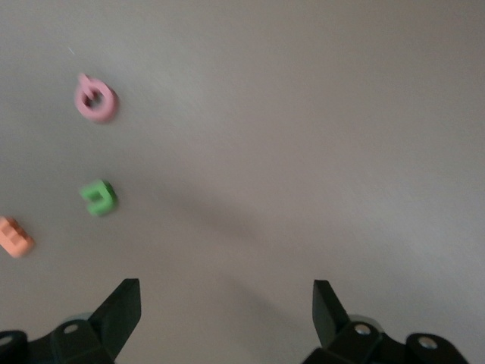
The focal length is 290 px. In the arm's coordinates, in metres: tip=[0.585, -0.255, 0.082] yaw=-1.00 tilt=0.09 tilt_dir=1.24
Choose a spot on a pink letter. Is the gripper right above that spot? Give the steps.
Pink letter: pixel (95, 100)
Spot straight below the gripper: (239, 255)
Error right in the image ≈ -0.122 m
Error up in the image ≈ 0.137 m
Image right, in the arm's axes = (cos(yaw), sin(yaw)) = (cos(-1.00), sin(-1.00)) = (0.540, -0.841)
Image up, in the arm's axes = (-sin(yaw), cos(yaw)) = (0.841, 0.540)
Move = error right × image right + error up × image up = -0.122 × (0.540, -0.841) + 0.137 × (0.841, 0.540) = (0.049, 0.177) m
Goal = tip + move = (0.585, -0.255) + (0.049, 0.177) = (0.634, -0.078) m
Length of the move = √(0.049² + 0.177²) = 0.184 m
Lined up (within 0.02 m)? 0.184 ≥ 0.02, so no
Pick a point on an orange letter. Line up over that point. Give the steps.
Orange letter: pixel (14, 236)
Spot straight below the gripper: (239, 255)
Error right in the image ≈ -0.199 m
Error up in the image ≈ 0.019 m
Image right, in the arm's axes = (cos(yaw), sin(yaw)) = (cos(-1.00), sin(-1.00)) = (0.540, -0.841)
Image up, in the arm's axes = (-sin(yaw), cos(yaw)) = (0.841, 0.540)
Move = error right × image right + error up × image up = -0.199 × (0.540, -0.841) + 0.019 × (0.841, 0.540) = (-0.091, 0.178) m
Goal = tip + move = (0.585, -0.255) + (-0.091, 0.178) = (0.494, -0.077) m
Length of the move = √((-0.091)² + 0.178²) = 0.200 m
Lined up before moving (within 0.02 m)? 0.200 ≥ 0.02, so no
